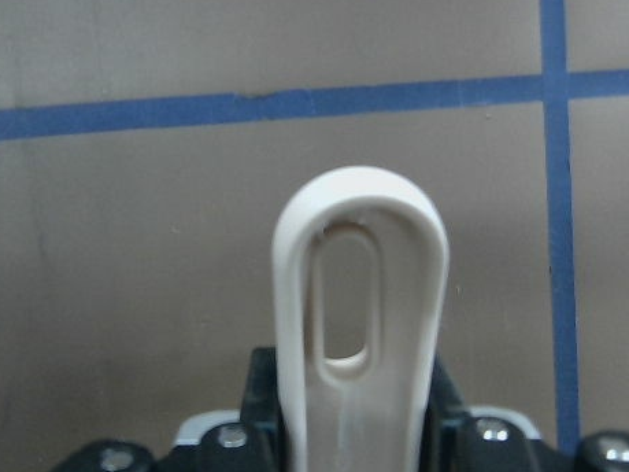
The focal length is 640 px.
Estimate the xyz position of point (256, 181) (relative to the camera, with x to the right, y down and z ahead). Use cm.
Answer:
(-2.0, -1.9, 22.4)

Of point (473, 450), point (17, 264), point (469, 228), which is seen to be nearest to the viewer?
point (473, 450)

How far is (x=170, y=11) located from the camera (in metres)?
0.213

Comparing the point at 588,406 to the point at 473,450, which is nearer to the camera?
the point at 473,450

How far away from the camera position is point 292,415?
13.4cm

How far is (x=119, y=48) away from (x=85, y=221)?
0.195ft

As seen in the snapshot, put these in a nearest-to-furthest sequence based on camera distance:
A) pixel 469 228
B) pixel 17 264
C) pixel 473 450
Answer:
pixel 473 450 → pixel 17 264 → pixel 469 228

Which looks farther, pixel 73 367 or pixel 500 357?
pixel 500 357

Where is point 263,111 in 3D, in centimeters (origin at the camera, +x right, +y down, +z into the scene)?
(-1.8, -4.3, 22.2)

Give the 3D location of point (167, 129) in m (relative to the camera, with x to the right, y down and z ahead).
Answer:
(-0.050, -0.036, 0.218)

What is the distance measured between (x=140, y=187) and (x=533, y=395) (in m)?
0.167

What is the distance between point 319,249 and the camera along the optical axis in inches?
5.36

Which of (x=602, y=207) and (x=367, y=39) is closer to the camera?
(x=367, y=39)

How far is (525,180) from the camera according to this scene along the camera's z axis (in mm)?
239

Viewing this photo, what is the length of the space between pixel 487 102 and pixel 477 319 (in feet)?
0.264

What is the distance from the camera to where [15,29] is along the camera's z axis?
207 mm

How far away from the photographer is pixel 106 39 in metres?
0.211

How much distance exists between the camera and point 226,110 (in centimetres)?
22.0

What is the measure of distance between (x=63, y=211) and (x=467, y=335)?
152 mm

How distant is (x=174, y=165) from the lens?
219mm

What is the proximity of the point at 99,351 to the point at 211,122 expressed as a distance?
89 millimetres

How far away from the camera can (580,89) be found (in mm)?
238

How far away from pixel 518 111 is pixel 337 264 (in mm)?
87
